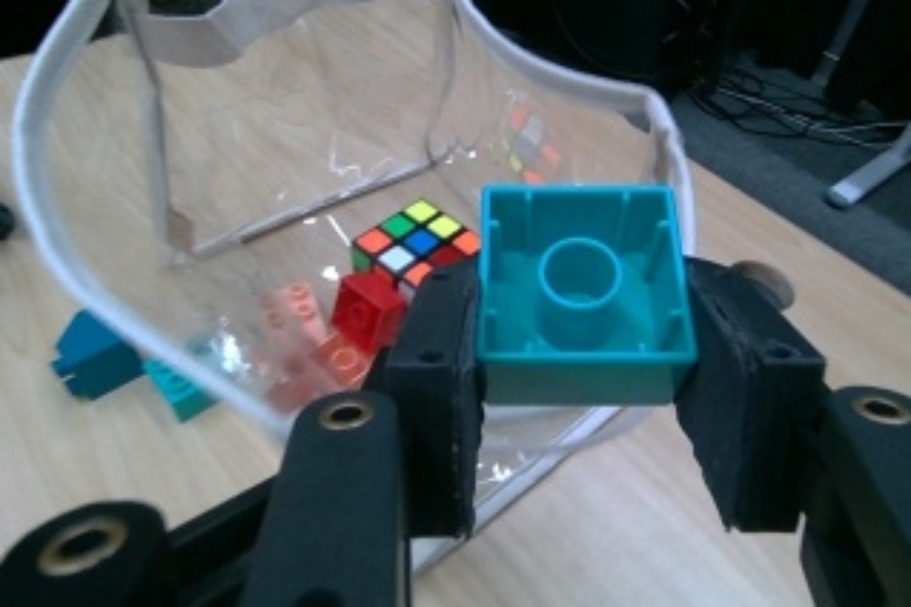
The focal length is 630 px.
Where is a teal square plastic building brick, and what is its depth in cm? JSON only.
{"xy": [582, 313], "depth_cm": 8.9}
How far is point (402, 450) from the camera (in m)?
0.065
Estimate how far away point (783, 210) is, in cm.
160.4
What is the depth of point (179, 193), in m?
0.334
